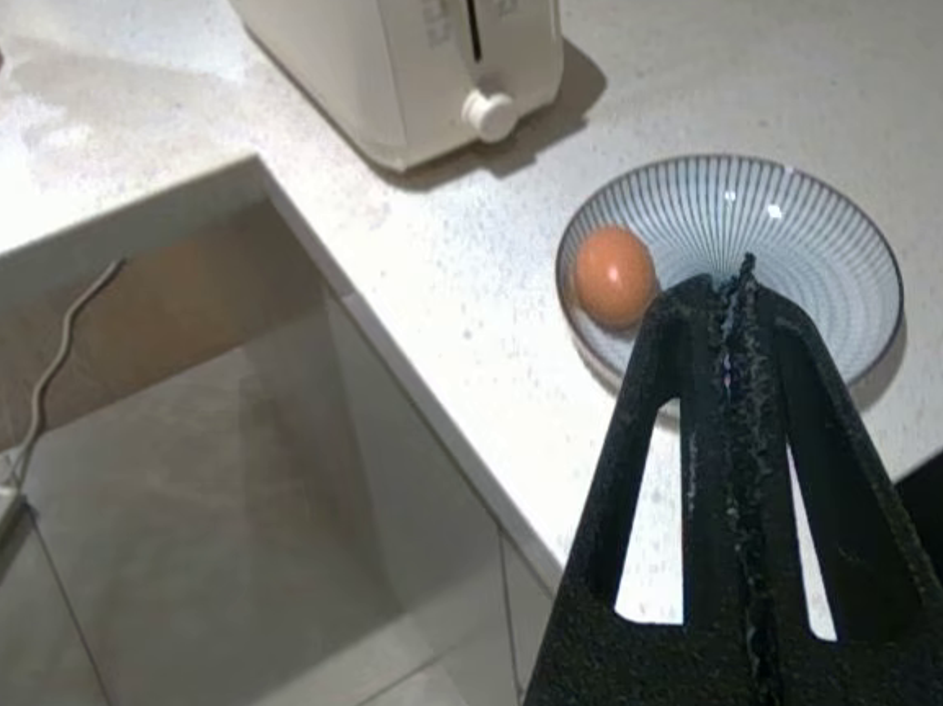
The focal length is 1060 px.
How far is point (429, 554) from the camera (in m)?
0.91
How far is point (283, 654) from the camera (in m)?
1.30
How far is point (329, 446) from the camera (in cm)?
114.2
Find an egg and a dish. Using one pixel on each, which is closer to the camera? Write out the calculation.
Egg: at (612, 263), depth ≈ 52.8 cm
Dish: at (715, 211), depth ≈ 59.7 cm
Compare the depths: 52.8 < 59.7
Closer: egg
